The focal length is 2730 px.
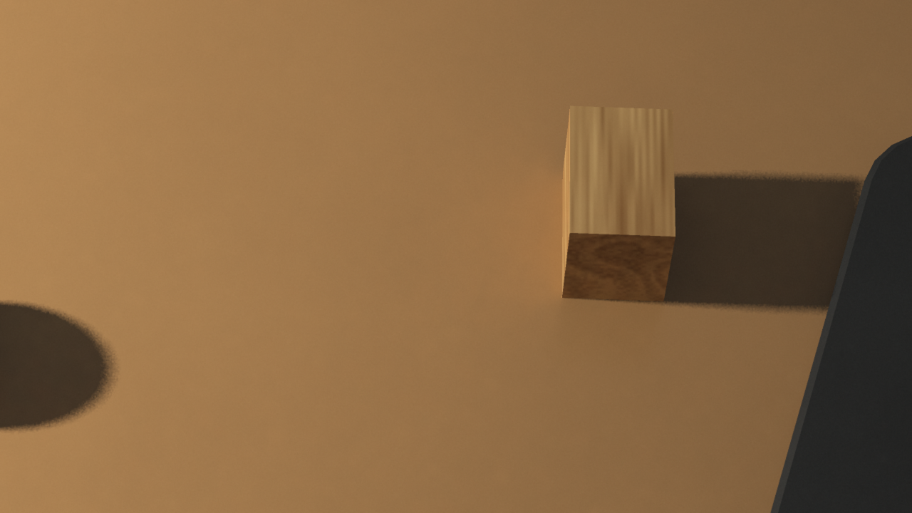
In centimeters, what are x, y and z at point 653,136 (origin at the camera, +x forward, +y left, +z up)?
(78.6, -5.7, 3.5)

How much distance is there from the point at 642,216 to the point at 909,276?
0.085 m

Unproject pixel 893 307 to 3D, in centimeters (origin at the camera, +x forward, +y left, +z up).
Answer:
(79.0, -12.7, -1.5)

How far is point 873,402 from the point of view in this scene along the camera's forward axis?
0.774 meters

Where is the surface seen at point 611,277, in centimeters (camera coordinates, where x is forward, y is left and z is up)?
(79.0, -4.5, -0.6)

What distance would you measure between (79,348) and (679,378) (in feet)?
0.570

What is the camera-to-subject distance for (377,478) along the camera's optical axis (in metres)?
0.769

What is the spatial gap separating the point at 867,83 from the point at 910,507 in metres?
0.150

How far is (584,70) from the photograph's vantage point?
842 millimetres

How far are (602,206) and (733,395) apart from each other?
0.221 feet

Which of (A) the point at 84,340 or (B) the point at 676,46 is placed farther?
(B) the point at 676,46

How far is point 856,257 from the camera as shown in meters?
0.798

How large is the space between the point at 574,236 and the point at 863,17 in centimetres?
14.4

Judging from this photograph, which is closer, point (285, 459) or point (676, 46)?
point (285, 459)

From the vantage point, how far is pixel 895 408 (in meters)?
0.773

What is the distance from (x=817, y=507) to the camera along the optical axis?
757 mm

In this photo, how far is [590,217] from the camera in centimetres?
77.2

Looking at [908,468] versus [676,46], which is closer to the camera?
[908,468]

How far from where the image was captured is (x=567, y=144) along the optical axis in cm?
79.9

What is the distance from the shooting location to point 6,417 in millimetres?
776
